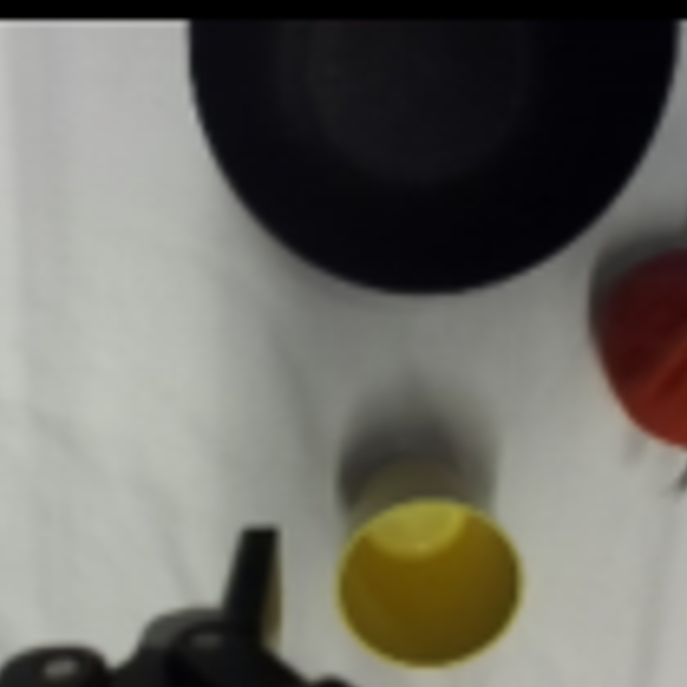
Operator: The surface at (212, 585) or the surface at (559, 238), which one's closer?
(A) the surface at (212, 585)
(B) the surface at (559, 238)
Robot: B
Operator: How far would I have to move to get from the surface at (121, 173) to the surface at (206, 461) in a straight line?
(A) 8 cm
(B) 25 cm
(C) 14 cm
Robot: C
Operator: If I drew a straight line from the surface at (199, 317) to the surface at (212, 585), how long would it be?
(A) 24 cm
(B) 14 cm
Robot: B
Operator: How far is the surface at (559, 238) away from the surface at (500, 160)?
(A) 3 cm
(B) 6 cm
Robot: B
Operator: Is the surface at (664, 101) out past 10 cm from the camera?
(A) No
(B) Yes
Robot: B
